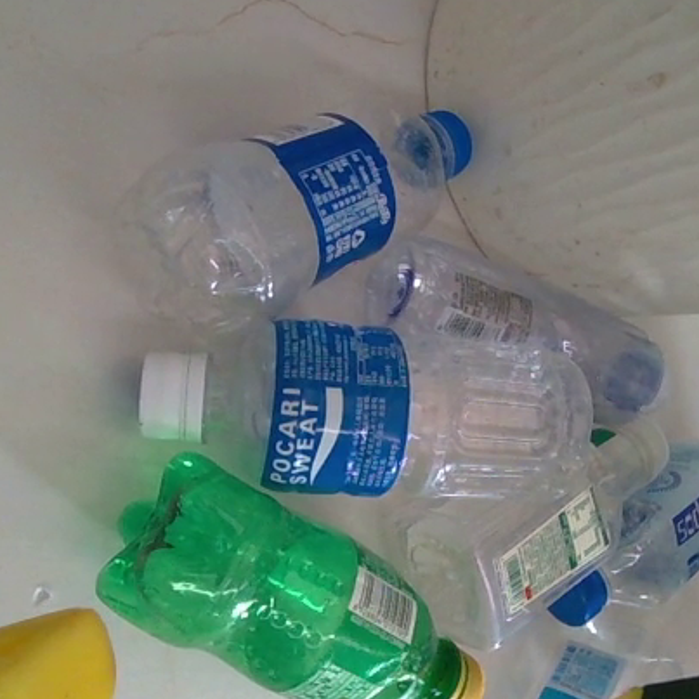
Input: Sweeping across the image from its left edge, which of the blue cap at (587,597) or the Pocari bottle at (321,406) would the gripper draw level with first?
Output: the Pocari bottle
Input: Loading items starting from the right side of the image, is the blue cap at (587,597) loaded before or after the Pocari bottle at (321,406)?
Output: before
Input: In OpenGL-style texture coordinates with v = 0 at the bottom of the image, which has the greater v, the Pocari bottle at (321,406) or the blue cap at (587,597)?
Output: the Pocari bottle
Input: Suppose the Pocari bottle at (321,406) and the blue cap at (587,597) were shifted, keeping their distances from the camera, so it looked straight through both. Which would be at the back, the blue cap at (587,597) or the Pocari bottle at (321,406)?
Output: the blue cap
